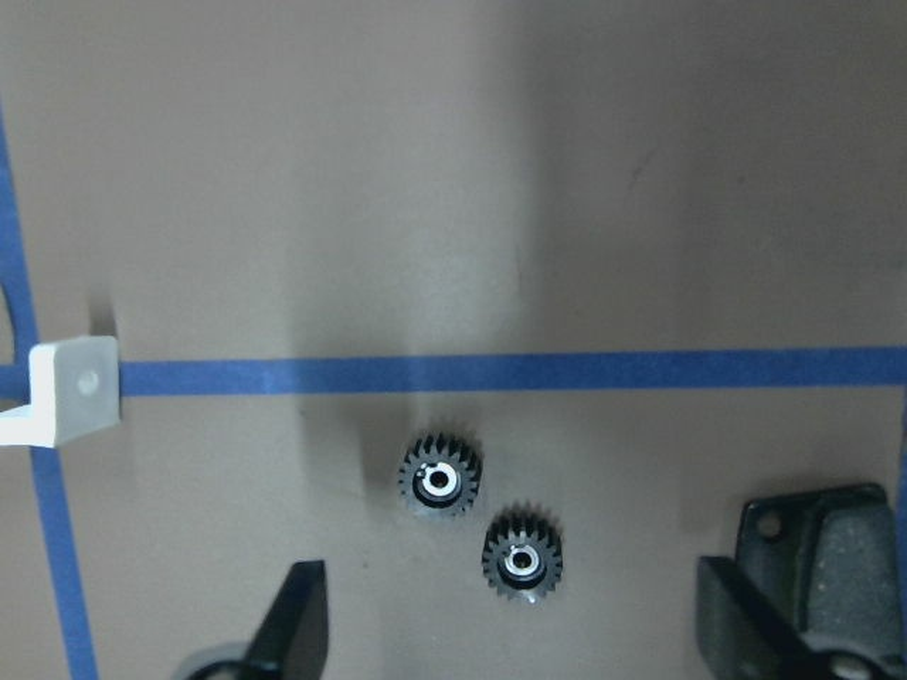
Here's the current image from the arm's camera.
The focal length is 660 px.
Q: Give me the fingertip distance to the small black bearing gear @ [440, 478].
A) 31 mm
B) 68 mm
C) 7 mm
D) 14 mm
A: A
